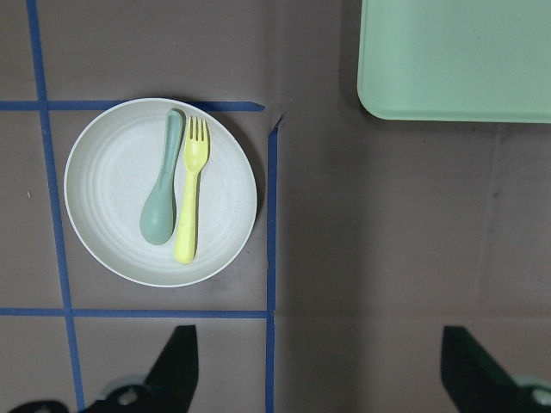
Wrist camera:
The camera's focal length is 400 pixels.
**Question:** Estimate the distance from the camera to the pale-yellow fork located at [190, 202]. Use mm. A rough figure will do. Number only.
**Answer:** 439

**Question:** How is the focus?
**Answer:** The surface and the items on it look fairly sharp, while the dark shapes at the bottom are blurry.

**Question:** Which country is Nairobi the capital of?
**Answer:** Nairobi is the capital of Kenya.

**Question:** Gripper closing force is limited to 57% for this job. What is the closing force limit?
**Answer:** The closing force is limited to 57%.

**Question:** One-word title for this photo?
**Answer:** Tableware

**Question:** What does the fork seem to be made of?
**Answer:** It seems to be made of plastic.

